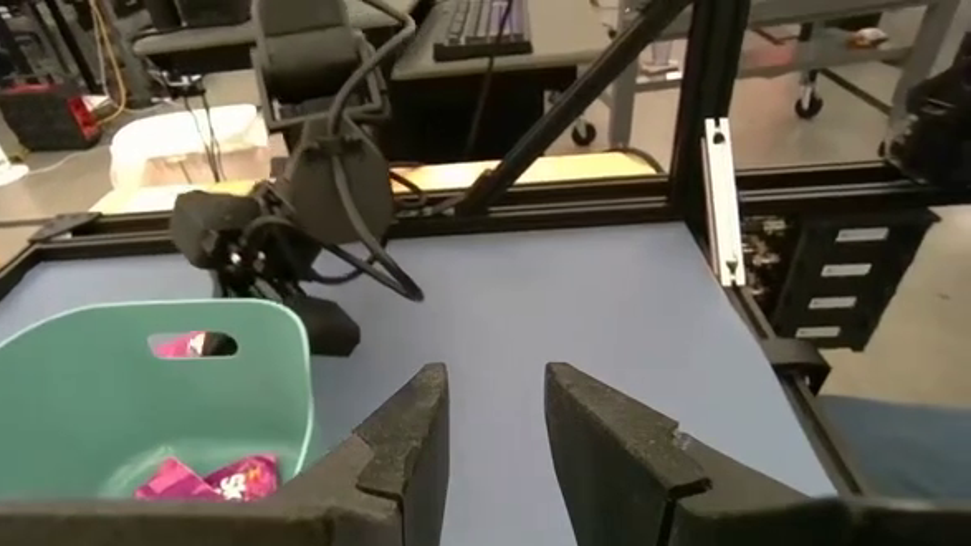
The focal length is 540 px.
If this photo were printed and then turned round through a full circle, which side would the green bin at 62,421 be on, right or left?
left
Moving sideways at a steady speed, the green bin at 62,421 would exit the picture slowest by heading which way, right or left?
right
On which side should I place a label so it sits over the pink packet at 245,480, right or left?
left
